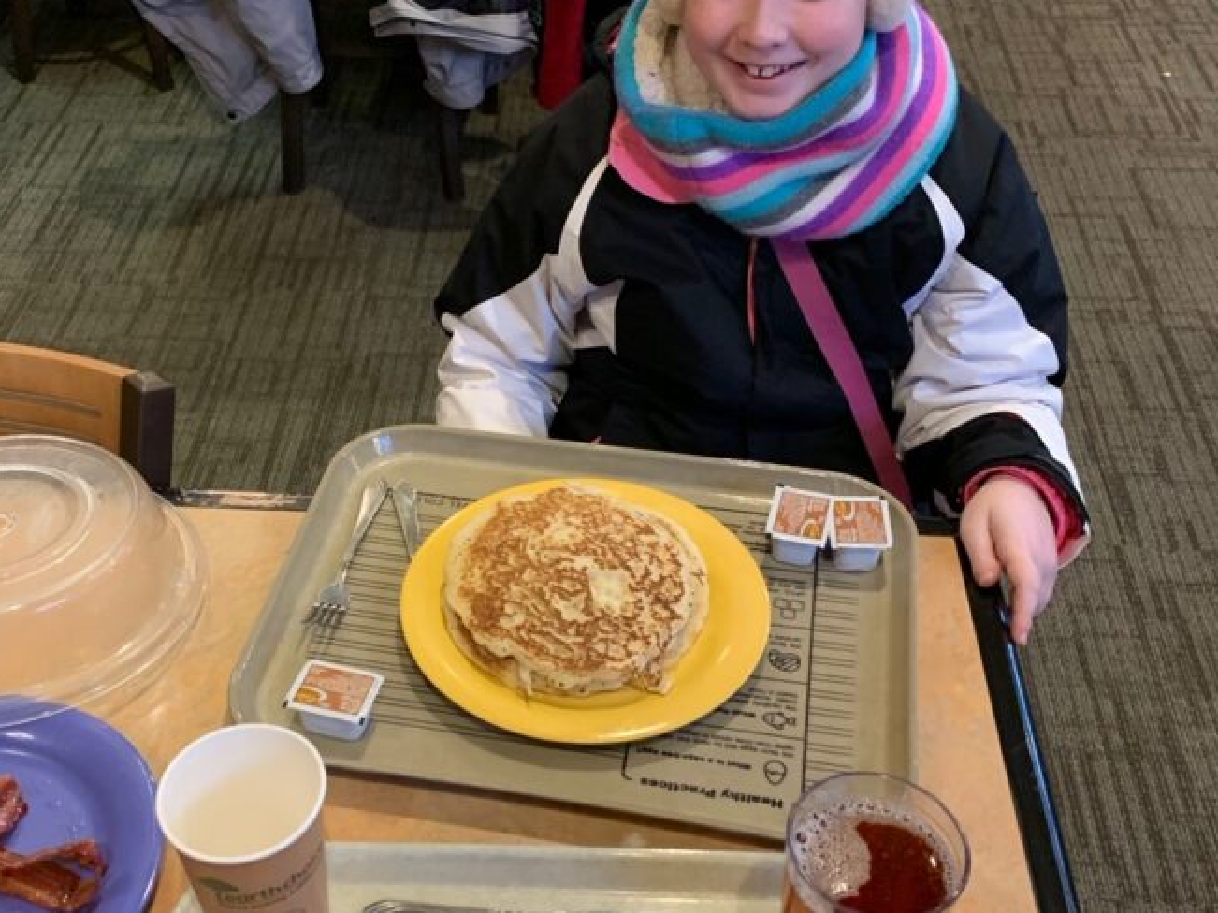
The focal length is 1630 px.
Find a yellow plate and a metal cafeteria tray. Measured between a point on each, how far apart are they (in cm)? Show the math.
Yellow plate: at (620, 706), depth: about 101.6 cm
Metal cafeteria tray: at (672, 775), depth: about 99.5 cm
Gap across the image: about 5.1 cm
Depth gap = 101.6 - 99.5 = 2.1 cm
Total distance = sqrt(gap across the image^2 + depth gap^2) = sqrt(5.1^2 + 2.1^2) = 5.5 cm
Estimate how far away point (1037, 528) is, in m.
1.138
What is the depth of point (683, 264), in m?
1.266
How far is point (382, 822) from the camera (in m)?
0.992
